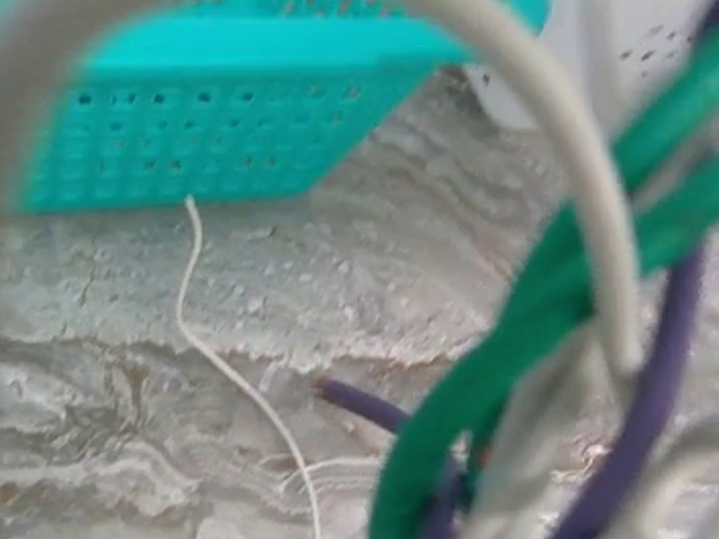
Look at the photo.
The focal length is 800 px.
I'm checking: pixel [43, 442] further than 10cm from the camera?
Yes.
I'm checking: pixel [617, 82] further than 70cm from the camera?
No.
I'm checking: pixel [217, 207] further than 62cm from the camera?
No.
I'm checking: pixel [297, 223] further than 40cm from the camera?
No.
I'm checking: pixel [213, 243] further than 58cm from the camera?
No.
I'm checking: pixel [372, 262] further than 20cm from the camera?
Yes.
